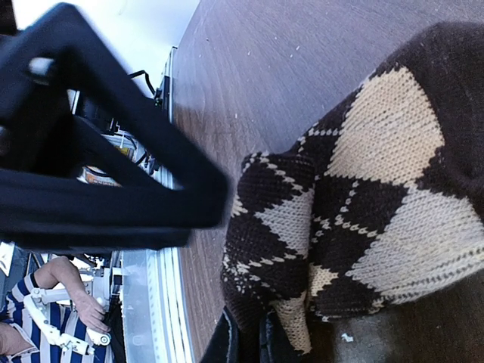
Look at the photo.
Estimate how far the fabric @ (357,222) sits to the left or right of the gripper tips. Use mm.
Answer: right by 31 mm
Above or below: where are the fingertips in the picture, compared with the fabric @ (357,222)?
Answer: below
